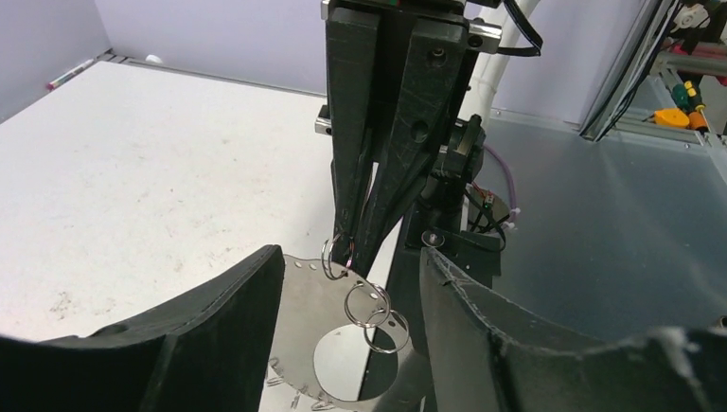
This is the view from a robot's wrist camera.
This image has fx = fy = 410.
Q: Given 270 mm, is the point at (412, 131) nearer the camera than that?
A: Yes
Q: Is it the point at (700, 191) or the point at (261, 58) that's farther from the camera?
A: The point at (261, 58) is the farther one.
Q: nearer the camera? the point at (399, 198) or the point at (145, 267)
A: The point at (399, 198) is the nearer one.
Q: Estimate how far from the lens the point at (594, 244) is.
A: It's about 565 mm away.
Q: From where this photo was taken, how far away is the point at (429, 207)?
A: It's roughly 574 mm from the lens.
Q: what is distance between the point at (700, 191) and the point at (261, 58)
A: Approximately 836 mm.
